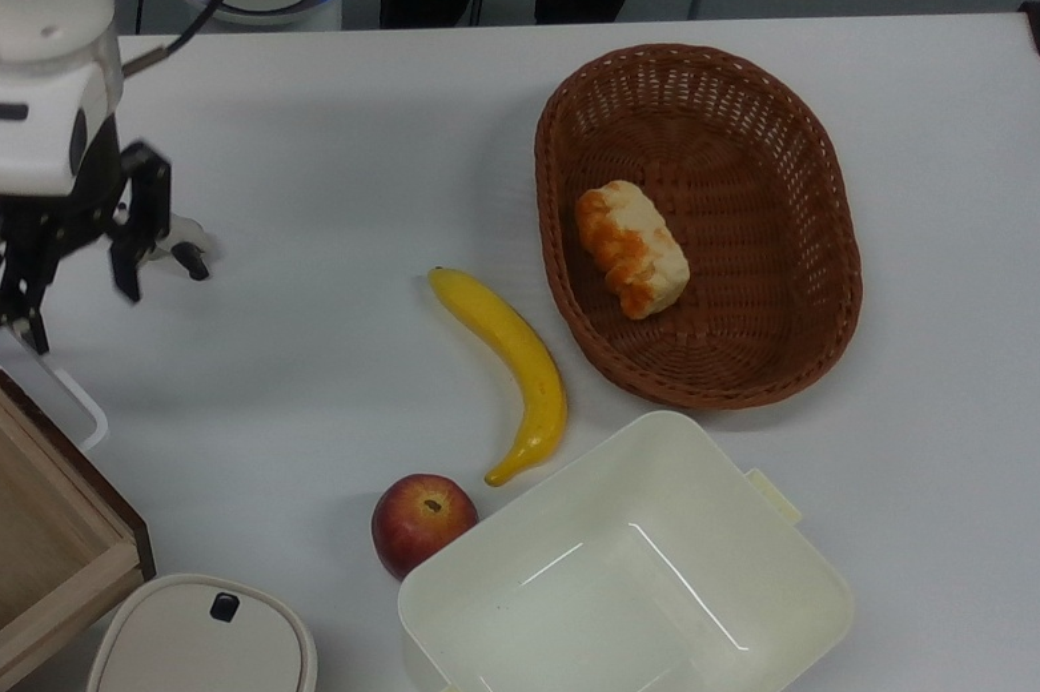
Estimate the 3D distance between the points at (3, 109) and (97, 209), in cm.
12.4
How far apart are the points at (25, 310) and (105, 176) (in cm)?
10.8
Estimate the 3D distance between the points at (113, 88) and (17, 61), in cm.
6.0
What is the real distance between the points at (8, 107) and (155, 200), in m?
0.166
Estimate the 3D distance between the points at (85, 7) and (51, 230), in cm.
14.7
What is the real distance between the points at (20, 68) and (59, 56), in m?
0.019
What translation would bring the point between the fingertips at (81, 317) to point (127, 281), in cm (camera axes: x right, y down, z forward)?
2.9, -2.3, -0.3
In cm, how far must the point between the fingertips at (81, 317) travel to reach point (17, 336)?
4.5
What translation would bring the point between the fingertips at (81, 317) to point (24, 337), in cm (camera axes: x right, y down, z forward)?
-2.6, 1.7, -3.6
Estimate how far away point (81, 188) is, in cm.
63.0
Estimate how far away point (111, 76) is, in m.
0.589
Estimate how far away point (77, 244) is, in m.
0.695
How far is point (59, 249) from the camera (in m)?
0.675
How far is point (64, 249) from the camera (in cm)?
67.9
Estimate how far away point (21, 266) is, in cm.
68.9
